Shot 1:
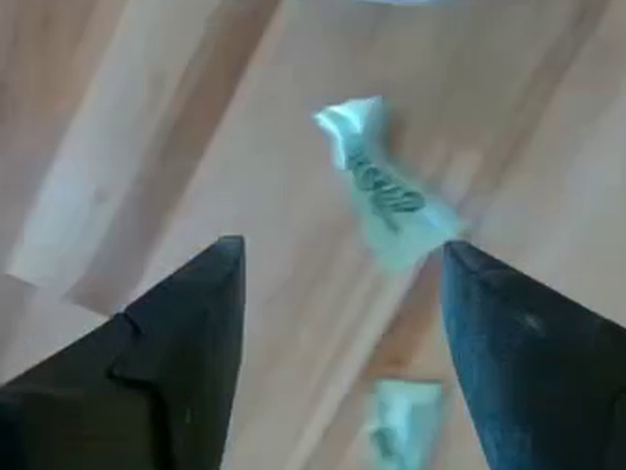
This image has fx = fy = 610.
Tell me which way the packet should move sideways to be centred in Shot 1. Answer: left
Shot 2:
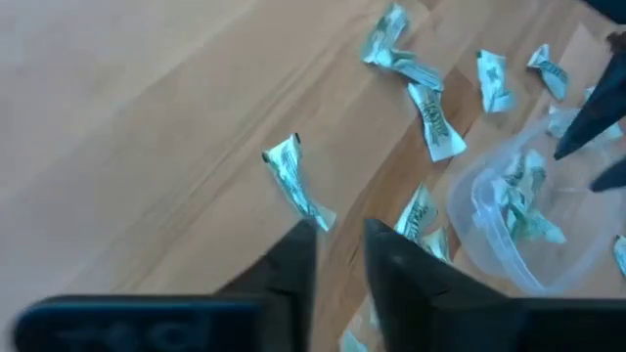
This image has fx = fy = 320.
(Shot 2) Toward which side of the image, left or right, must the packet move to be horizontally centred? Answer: left
